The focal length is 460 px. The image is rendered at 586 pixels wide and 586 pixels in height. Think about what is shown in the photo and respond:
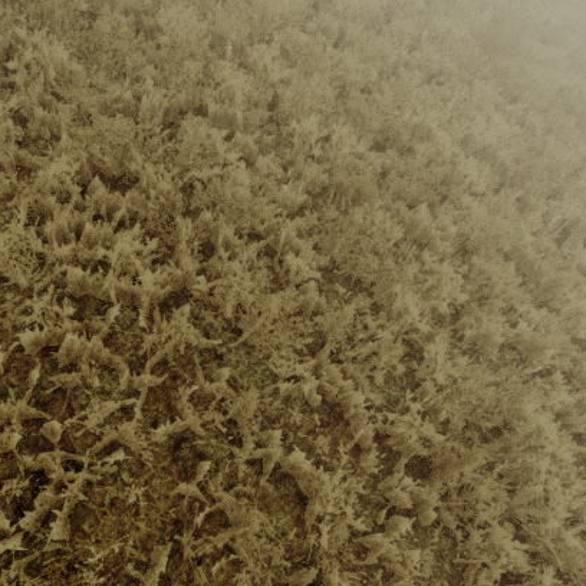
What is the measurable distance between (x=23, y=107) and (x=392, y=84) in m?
4.72

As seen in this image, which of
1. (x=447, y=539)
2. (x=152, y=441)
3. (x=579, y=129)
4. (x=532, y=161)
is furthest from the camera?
(x=579, y=129)

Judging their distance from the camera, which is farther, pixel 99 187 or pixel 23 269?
pixel 99 187

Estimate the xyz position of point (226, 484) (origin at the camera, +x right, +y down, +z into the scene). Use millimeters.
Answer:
(-472, 1347, 3436)

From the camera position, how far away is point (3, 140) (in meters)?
3.79

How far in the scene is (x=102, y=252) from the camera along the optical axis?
3397mm

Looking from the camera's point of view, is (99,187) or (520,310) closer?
(99,187)

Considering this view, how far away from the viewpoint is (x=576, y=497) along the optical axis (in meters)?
4.21

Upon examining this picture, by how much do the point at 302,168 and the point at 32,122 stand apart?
262cm

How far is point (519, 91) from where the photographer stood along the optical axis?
741 cm

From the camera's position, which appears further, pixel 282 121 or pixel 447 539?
pixel 282 121

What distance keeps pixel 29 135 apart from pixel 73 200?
1.00 meters

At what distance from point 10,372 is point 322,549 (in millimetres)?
2478

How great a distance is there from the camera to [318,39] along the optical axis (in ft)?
20.8

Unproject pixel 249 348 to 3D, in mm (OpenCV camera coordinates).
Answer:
(-368, 450, 3980)

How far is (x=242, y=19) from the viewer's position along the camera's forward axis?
5.38 meters

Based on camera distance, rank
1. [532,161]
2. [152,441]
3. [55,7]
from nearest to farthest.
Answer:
[152,441] < [55,7] < [532,161]

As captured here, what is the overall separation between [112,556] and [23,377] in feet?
4.33

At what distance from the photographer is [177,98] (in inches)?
179

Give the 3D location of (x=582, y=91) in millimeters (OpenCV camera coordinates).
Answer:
(5015, -3510, 7551)

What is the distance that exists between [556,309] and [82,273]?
514cm

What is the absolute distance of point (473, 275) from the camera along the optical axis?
495cm

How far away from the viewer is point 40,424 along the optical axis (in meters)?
3.22
